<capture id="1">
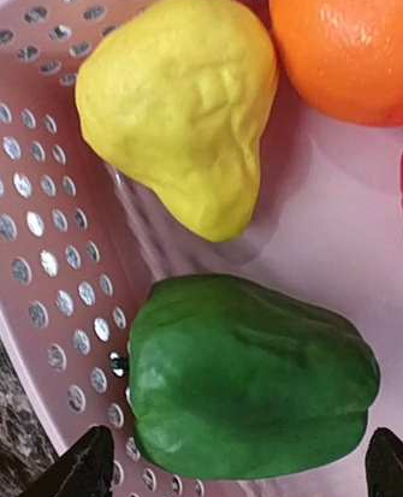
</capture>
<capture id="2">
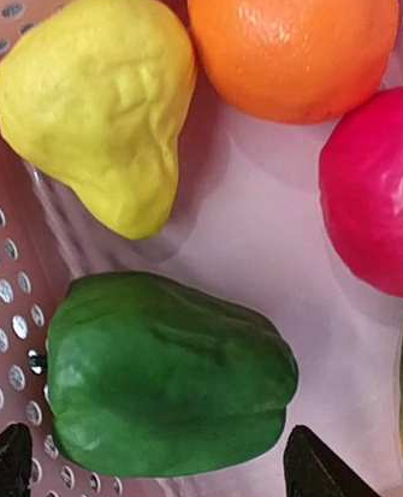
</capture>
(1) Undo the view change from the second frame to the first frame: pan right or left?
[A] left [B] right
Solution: B
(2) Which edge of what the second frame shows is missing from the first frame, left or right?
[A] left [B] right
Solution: B
